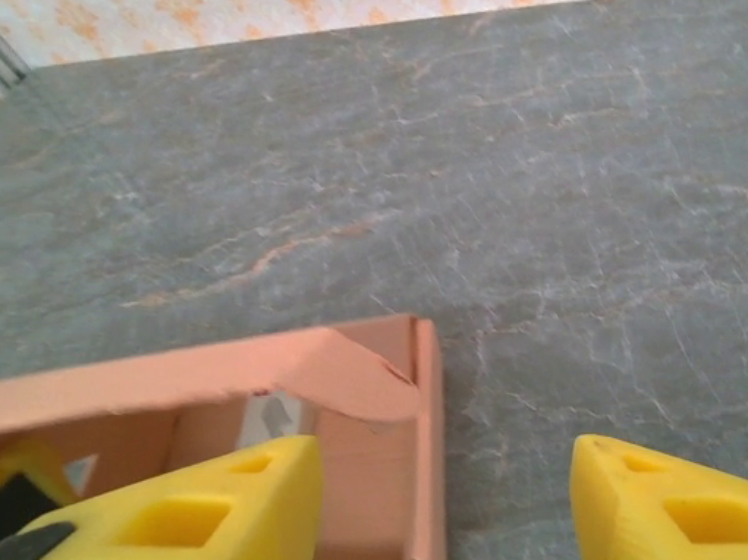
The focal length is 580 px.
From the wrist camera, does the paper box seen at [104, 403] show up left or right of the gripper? Left
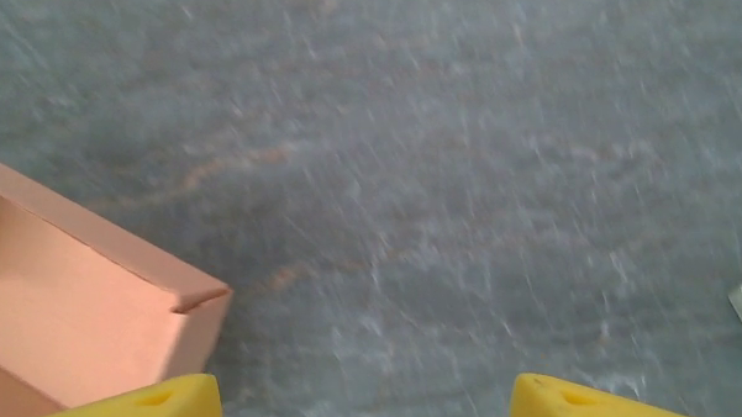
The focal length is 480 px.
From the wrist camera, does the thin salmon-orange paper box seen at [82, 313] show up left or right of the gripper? Left
